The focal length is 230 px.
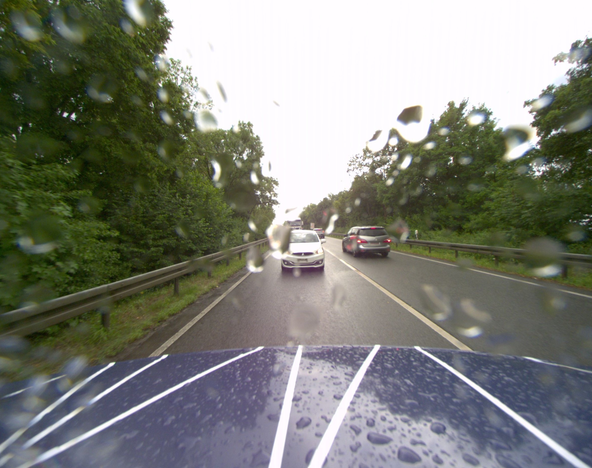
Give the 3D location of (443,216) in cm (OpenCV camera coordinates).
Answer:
(1142, -138, 1724)

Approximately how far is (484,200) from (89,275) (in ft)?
62.3

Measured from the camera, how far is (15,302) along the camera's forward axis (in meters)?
3.21

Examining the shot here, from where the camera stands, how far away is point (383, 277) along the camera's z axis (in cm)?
729

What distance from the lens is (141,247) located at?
7.10 meters

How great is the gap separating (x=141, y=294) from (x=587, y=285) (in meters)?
10.3

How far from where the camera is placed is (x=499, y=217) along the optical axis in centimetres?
1238

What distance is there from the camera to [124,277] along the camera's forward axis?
637 centimetres

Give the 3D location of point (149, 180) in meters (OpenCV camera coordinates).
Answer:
(-4.81, -1.76, 7.55)

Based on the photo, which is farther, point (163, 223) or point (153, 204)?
point (153, 204)

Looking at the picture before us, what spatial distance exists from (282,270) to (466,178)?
1775cm

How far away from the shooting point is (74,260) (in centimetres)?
409

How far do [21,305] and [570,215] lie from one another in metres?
14.2

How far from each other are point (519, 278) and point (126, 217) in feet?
39.8

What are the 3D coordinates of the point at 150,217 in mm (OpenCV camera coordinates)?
(-5097, -594, 8071)

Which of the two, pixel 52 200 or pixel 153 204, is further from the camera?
pixel 153 204

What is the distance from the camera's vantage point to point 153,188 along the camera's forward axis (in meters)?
7.48

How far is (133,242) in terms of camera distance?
25.5 feet

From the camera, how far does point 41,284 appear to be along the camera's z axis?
134 inches

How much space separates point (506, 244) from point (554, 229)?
1.70m

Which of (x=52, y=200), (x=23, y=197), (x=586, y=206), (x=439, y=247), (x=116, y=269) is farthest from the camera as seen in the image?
(x=439, y=247)

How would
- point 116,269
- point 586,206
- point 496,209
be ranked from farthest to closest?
point 496,209, point 586,206, point 116,269

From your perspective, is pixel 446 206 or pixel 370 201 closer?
pixel 446 206
